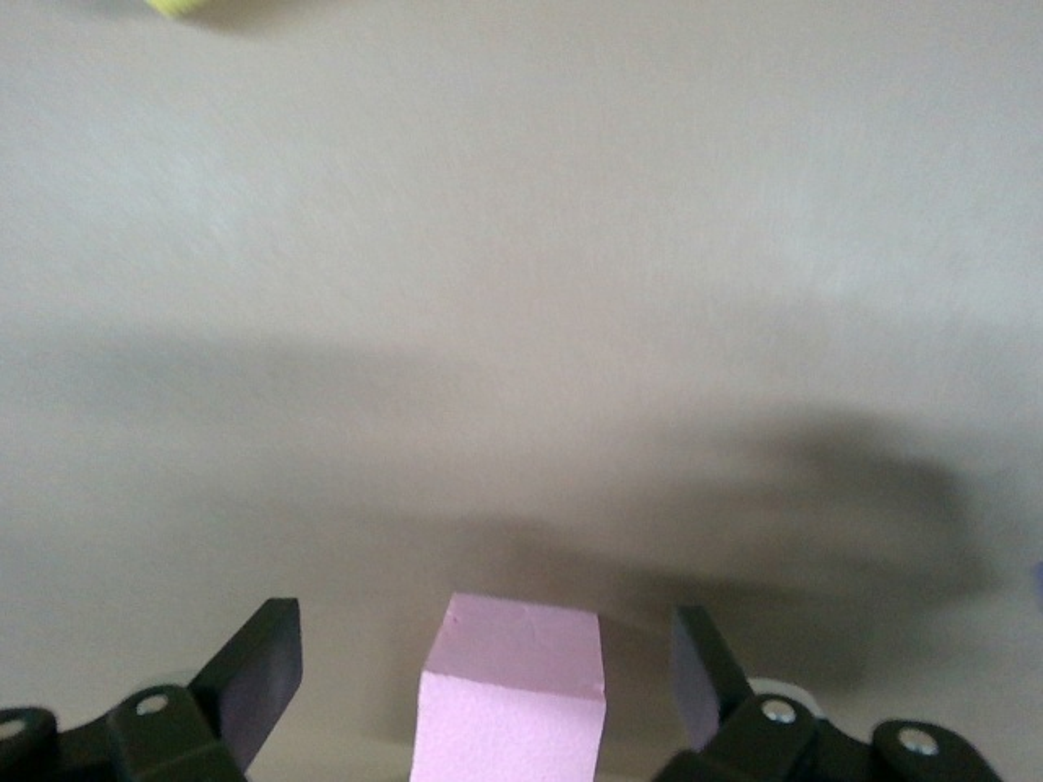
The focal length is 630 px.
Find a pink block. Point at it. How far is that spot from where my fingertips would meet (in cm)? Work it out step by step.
Where the fingertips would meet: pixel (487, 636), depth ≈ 16.4 cm
Pink block: pixel (512, 683), depth ≈ 20.1 cm
Forward = object depth - fingertip depth = 20.1 - 16.4 = 3.7 cm
Right of the fingertips ≈ 0.6 cm
Down from the fingertips ≈ 2.9 cm
Total distance = sqrt(forward^2 + right^2 + down^2) = sqrt(3.7^2 + 0.6^2 + 2.9^2) = 4.7 cm
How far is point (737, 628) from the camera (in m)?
0.26
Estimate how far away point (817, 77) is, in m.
0.23
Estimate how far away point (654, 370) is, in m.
0.24
